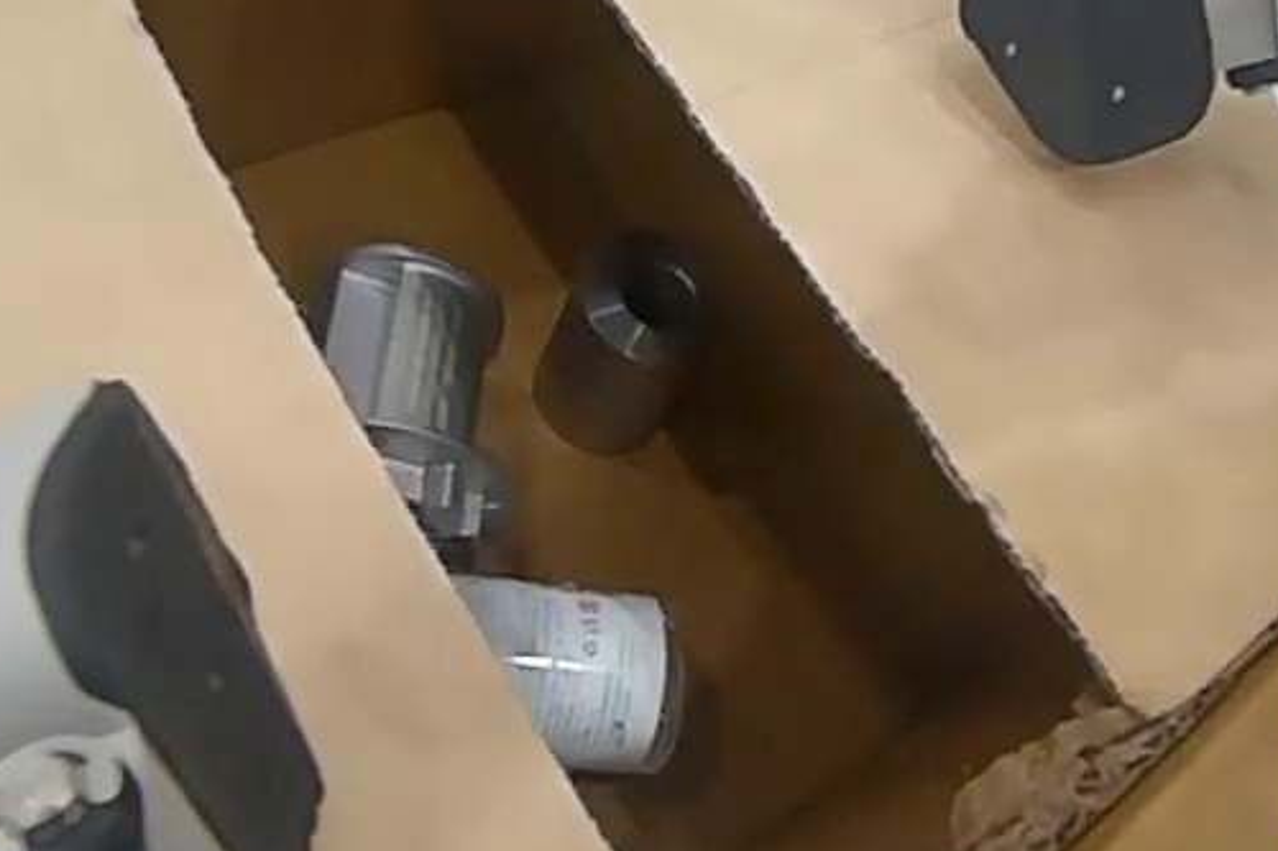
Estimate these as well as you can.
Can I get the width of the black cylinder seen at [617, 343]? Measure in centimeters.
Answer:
roughly 3.3 centimeters
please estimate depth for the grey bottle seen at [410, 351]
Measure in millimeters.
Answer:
roughly 272 millimeters
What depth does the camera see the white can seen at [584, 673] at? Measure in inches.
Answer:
roughly 9.9 inches
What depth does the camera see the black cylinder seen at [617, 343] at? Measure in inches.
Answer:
roughly 11.3 inches
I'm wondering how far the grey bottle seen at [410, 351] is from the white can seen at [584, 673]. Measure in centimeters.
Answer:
roughly 8.2 centimeters
